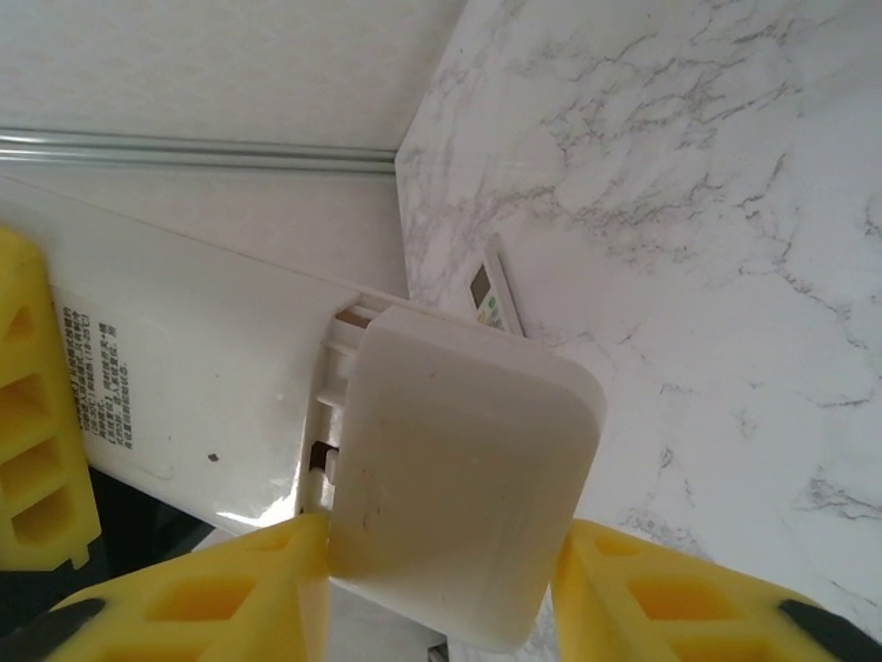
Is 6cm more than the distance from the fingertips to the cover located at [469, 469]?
Yes.

